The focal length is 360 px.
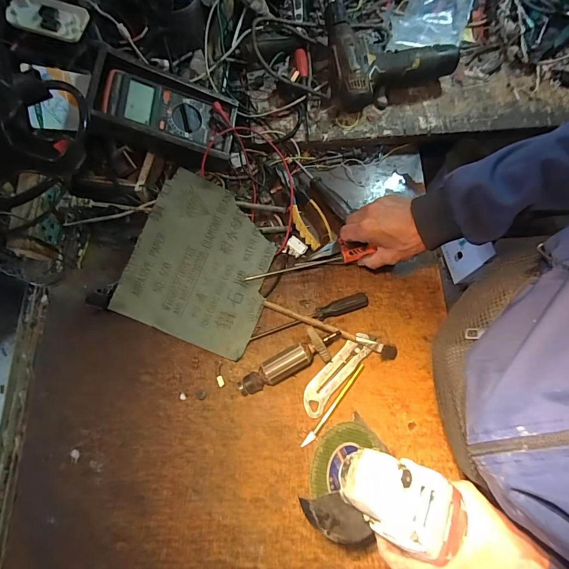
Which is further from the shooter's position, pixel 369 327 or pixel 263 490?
pixel 369 327

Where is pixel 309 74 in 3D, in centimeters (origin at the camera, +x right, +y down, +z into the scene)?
(4.3, -35.5, 59.9)

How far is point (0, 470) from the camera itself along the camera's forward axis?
0.461 metres

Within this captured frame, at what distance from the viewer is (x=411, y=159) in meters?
0.600

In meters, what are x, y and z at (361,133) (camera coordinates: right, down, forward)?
(0.124, -0.246, 0.581)

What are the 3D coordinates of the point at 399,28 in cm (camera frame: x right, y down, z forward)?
(19.5, -43.3, 60.1)

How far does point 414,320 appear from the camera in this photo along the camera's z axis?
1.724 ft

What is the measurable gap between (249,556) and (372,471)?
219 mm

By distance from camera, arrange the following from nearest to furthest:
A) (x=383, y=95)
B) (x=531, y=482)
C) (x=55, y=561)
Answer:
(x=531, y=482)
(x=55, y=561)
(x=383, y=95)

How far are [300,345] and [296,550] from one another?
0.235m

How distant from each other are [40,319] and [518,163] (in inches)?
25.15

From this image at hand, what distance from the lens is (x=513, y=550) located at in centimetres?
30.4

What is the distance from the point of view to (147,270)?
509 mm

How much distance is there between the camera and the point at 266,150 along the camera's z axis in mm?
581

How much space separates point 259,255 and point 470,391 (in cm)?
32.9

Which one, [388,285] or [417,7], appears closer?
[388,285]

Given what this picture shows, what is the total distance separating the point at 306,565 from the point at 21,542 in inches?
13.14

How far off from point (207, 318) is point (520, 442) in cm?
38.0

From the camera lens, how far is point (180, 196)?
50.2cm

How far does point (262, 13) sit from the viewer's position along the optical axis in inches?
22.86

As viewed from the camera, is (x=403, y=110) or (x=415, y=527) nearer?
(x=415, y=527)

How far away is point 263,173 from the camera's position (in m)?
0.581

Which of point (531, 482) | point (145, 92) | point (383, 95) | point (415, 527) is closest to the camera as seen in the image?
point (531, 482)
